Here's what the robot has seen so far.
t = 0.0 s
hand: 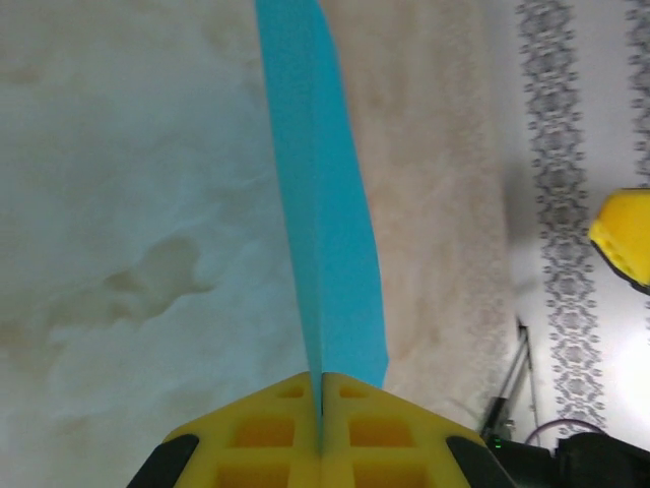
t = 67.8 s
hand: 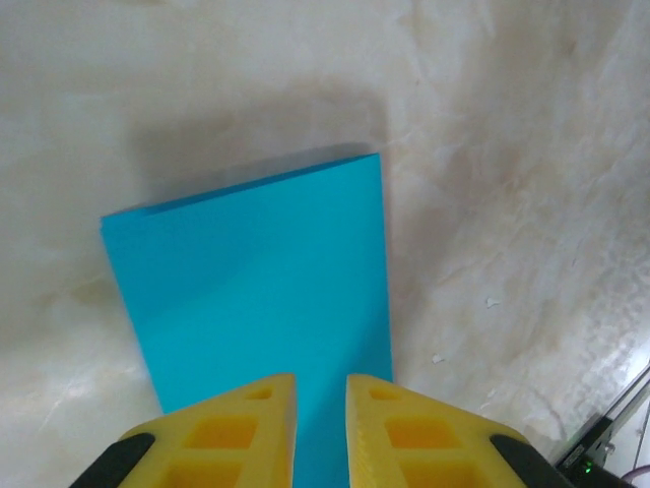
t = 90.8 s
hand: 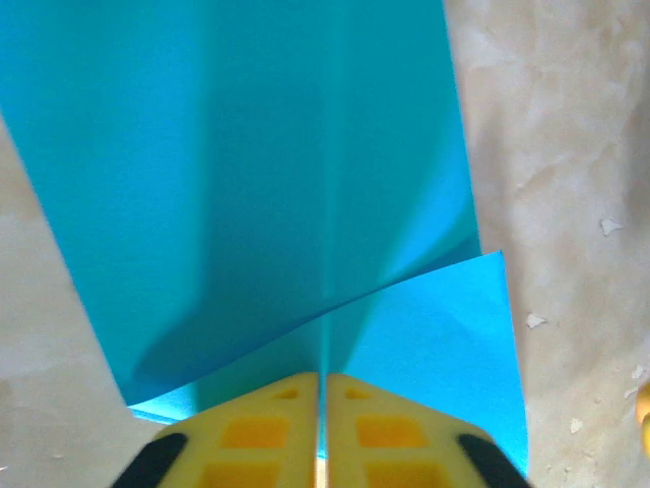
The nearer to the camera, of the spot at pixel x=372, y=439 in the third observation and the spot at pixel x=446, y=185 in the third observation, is the spot at pixel x=372, y=439 in the third observation.
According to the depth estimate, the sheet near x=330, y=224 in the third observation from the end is 244 mm from the camera.
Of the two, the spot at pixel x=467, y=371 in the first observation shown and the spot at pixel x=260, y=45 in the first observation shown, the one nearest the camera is the spot at pixel x=260, y=45 in the first observation shown.
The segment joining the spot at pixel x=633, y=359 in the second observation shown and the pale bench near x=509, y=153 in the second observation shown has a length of 442 mm.
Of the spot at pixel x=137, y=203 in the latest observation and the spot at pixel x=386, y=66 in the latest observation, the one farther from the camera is the spot at pixel x=386, y=66 in the latest observation.
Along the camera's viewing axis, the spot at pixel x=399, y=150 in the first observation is 328 mm out.
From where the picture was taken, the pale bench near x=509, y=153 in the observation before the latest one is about 213 mm away.
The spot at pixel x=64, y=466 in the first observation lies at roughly 123 mm from the camera.
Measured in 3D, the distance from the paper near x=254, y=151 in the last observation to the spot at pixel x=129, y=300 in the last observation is 39 mm.
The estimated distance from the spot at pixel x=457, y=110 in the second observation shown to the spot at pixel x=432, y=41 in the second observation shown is 33 mm.
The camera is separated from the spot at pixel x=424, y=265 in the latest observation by 108 mm.
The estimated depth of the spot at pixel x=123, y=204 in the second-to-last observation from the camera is 106 mm.
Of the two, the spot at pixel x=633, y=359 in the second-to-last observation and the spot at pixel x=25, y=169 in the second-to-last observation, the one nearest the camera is the spot at pixel x=25, y=169 in the second-to-last observation.
